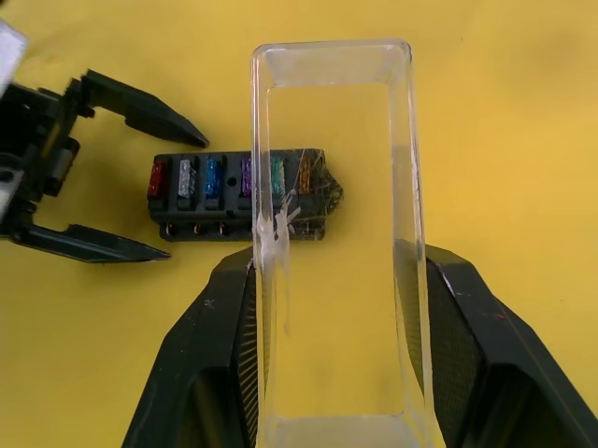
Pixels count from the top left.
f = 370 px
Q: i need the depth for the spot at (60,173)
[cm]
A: 19.7 cm, roughly.
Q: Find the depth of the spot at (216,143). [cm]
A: Approximately 22.2 cm.
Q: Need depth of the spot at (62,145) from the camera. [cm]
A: It's roughly 19.6 cm from the lens.
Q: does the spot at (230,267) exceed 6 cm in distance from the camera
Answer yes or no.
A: Yes
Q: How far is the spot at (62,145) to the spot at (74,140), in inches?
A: About 0.5 in apart.
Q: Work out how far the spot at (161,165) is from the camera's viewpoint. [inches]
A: Around 7.9 in.
